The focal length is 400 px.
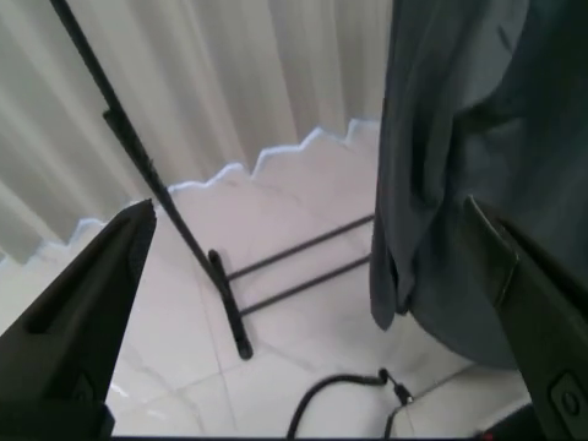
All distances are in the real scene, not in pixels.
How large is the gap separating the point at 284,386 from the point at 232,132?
92.0 cm

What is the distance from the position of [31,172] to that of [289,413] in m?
1.138

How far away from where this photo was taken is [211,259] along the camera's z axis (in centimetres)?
133.8

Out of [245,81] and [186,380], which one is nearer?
[186,380]

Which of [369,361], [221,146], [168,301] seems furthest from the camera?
[221,146]

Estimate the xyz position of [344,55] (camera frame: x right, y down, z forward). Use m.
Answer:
(0.180, -0.586, 1.418)

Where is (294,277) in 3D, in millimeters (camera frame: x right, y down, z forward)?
(2, 185, 1284)

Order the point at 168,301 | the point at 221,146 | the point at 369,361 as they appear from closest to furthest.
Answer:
the point at 369,361, the point at 168,301, the point at 221,146

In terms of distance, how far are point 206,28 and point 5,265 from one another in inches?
46.42

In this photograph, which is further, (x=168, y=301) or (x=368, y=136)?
(x=368, y=136)

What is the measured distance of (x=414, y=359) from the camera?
1.074 metres

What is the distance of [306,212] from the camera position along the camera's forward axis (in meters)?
1.446

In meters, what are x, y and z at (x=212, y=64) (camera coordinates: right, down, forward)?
(-0.267, -0.513, 1.288)

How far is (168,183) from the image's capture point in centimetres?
156.9

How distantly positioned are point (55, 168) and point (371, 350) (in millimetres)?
1193

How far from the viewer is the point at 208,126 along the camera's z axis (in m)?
1.474

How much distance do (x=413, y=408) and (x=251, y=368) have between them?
487 mm

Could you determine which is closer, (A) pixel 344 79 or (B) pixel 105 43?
(B) pixel 105 43

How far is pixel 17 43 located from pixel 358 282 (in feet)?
3.907

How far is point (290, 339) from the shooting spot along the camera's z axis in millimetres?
1154

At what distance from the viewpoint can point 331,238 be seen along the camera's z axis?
1.355 meters

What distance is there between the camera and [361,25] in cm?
137.6

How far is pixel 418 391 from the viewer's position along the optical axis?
102.1 cm
